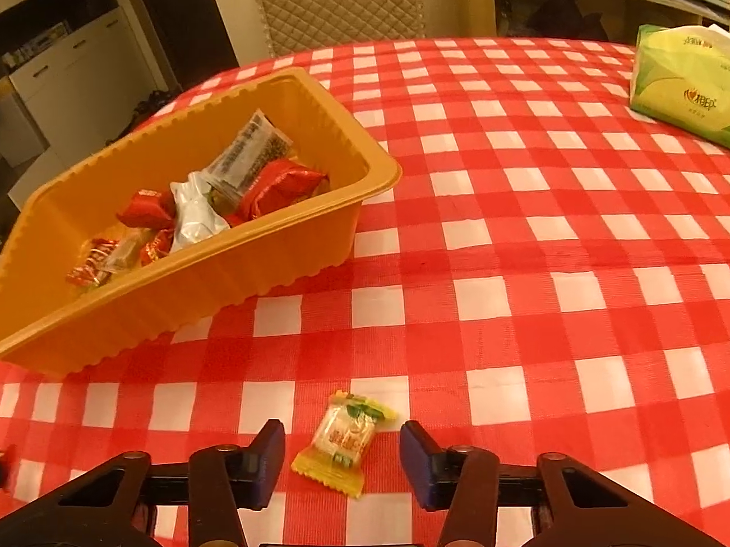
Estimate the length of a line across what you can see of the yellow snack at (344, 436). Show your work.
True span ≈ 4.4 cm
Edges: (323, 484), (363, 397)
Span in pixels = √((363 − 323)² + (484 − 397)²) = 96 px
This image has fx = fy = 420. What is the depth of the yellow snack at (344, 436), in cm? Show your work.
Depth = focal length × true span / span in pixels = 420 × 4.4 / 96 = 19.3 cm
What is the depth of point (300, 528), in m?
0.167
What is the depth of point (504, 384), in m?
0.184
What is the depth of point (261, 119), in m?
0.305
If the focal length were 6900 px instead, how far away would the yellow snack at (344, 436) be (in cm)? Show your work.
Depth = focal length × true span / span in pixels = 6900 × 4.4 / 96 = 316.3 cm
